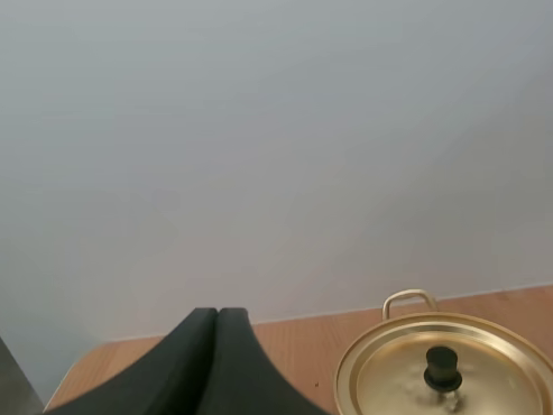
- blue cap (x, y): Not in the image.
